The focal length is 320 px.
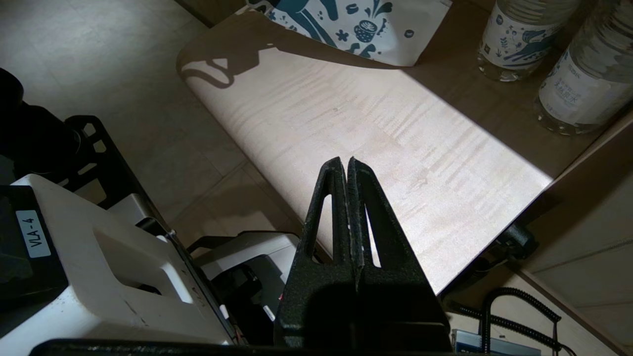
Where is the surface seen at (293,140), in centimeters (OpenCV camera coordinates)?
(-2.8, -4.3, 37.2)

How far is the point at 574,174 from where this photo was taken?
0.27m

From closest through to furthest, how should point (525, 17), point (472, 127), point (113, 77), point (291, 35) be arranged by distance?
point (525, 17)
point (472, 127)
point (291, 35)
point (113, 77)

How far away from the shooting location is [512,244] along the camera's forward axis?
33.0cm

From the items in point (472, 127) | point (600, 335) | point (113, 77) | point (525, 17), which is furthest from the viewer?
point (113, 77)

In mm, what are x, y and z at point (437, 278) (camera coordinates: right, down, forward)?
(109, 92, 289)

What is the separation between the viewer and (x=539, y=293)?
946 millimetres

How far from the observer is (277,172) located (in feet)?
1.20

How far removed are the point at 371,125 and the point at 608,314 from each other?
86.3 cm

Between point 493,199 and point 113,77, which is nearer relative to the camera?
point 493,199

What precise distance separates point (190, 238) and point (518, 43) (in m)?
1.16

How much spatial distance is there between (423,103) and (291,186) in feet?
0.59

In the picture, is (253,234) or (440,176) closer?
(440,176)

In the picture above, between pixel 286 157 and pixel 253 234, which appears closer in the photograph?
pixel 286 157

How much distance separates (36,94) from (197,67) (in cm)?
183.4

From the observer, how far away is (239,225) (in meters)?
1.19

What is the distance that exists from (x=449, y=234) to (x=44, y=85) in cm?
219.8

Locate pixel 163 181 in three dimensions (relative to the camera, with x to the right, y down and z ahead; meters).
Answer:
(-0.642, 0.017, 1.320)

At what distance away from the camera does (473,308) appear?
970 mm

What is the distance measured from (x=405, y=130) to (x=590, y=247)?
1.909 ft

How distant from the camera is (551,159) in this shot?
1.050 feet

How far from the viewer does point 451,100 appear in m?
0.37

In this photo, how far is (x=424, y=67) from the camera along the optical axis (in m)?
0.39
